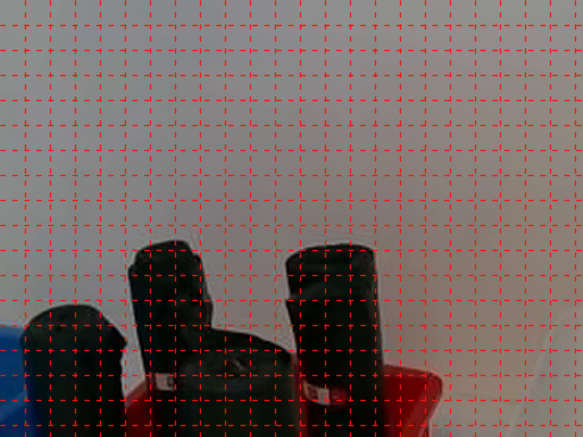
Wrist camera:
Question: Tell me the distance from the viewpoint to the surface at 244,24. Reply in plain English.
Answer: The distance between the lens and the surface at 244,24 is 58.8 centimeters.

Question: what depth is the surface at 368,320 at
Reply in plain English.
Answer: In this image, the depth of the surface at 368,320 is roughly 43.8 centimeters.

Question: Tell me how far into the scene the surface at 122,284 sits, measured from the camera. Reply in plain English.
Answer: The surface at 122,284 has a depth from the camera of 70.7 centimeters.

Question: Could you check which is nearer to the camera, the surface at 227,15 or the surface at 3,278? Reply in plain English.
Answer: Between the surface at 3,278 and the surface at 227,15, the nearer to the camera turns out to be the surface at 227,15.

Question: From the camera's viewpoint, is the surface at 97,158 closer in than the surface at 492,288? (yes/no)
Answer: No.

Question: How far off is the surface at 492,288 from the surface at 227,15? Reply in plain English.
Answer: Between the surface at 227,15 and the surface at 492,288, the distance is 26.0 centimeters.

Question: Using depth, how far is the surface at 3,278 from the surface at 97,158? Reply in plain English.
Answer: Measured point to point, the surface at 3,278 and the surface at 97,158 are 16.1 centimeters apart.

